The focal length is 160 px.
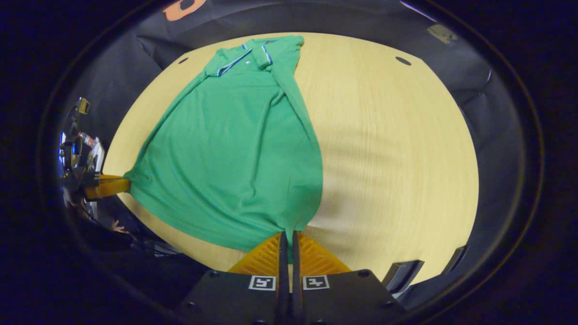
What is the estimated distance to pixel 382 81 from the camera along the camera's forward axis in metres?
0.225

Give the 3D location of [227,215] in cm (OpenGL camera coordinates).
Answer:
(-7.6, -7.4, -17.1)

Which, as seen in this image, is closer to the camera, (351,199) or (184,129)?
(351,199)

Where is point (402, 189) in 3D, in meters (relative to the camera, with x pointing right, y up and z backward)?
(0.143, -0.038, -0.156)

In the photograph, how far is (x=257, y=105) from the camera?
223 millimetres

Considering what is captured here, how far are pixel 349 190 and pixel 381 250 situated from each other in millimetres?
99

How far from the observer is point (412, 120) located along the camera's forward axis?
0.187m

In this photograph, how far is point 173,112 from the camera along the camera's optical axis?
25.3 cm

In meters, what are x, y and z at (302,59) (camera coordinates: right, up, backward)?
(0.030, 0.260, -0.272)

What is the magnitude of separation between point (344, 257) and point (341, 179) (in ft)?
0.350

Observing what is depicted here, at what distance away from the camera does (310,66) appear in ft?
0.841

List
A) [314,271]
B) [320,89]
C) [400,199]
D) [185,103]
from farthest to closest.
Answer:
1. [185,103]
2. [320,89]
3. [400,199]
4. [314,271]

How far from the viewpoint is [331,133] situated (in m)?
0.194

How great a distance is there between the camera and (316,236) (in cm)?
15.4

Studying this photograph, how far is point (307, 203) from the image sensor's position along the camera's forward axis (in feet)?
0.548

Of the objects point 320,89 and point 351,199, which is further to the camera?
point 320,89

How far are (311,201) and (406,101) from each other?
0.854ft

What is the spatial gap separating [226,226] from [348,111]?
0.242 m

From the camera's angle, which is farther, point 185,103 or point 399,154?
point 185,103

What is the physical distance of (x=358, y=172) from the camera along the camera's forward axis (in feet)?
0.566

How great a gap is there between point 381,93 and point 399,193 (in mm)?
193

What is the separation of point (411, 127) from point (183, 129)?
0.384 metres

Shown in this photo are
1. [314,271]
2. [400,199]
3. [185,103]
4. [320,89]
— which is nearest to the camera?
[314,271]
